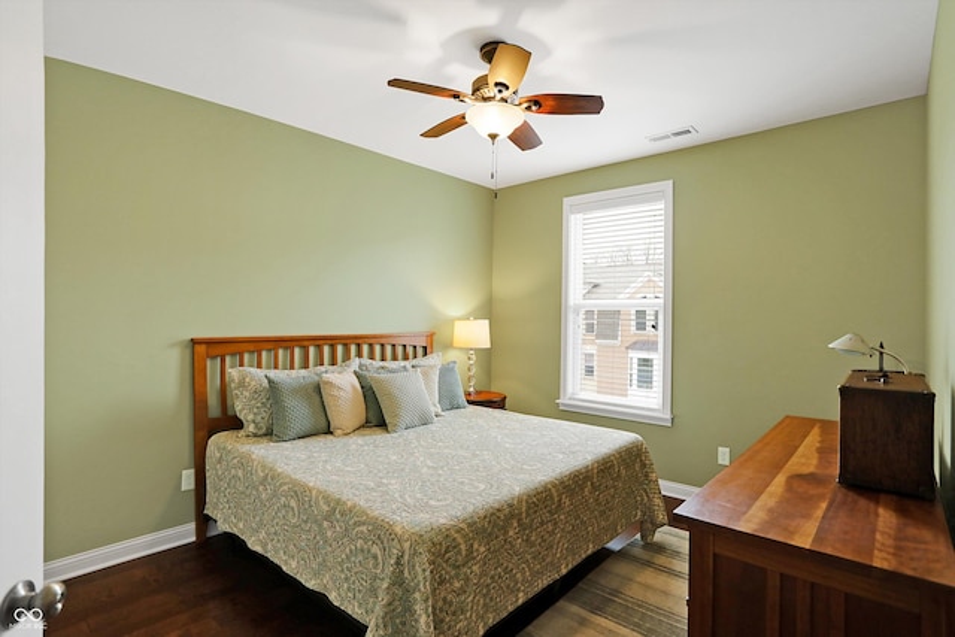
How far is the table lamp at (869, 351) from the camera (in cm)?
160.0
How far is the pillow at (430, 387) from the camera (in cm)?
345.1
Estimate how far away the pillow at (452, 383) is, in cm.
363.1
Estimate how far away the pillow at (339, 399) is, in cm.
290.8
